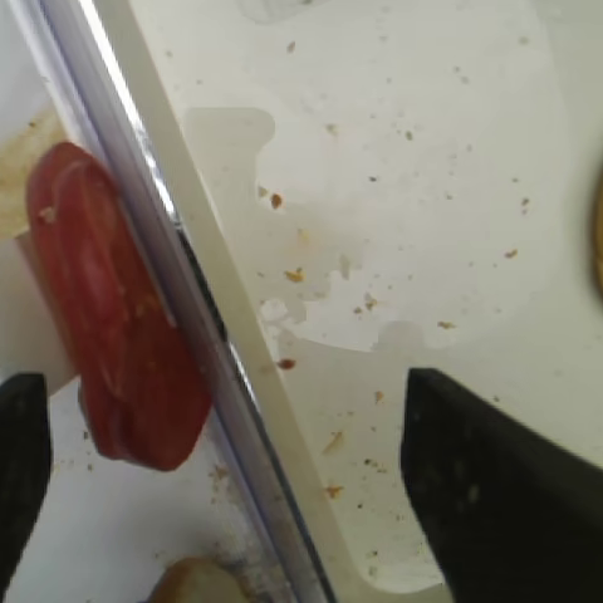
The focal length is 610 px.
Operator: How far ahead of the fingertips, along the approach axis, is the tomato slices located at 118,329 (inches)? Round it. Answer in JSON.
Robot: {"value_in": 1}
Operator: How much lateral travel brings the tool tip in line with the small white block located at 11,313 (inches)? Round it. Answer in JSON. Count right as positive.
Robot: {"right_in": -2}
Operator: I need to line up with the tomato slices located at 118,329. How far sideways (inches)? Round it. Answer in JSON. Count right as positive.
Robot: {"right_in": -1}
